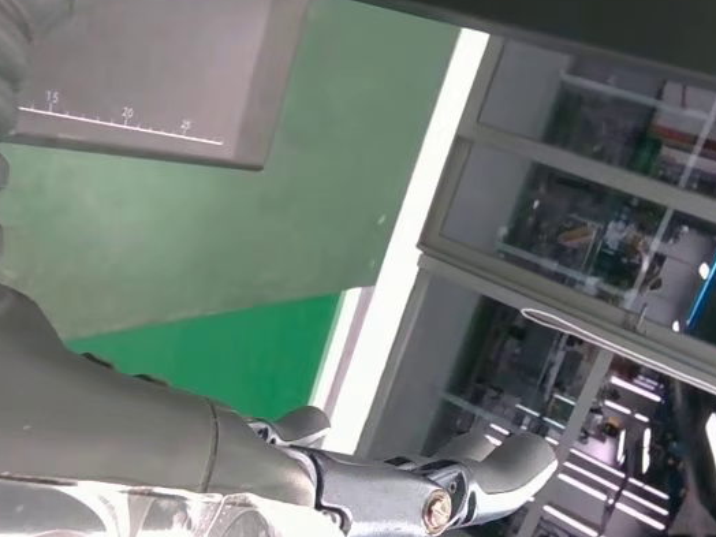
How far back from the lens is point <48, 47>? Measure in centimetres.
35.5
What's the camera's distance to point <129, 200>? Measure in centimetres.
48.6
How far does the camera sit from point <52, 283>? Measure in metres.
0.451
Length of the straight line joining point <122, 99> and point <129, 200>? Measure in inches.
4.0
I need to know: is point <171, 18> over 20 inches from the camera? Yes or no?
No
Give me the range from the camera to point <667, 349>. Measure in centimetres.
261.9
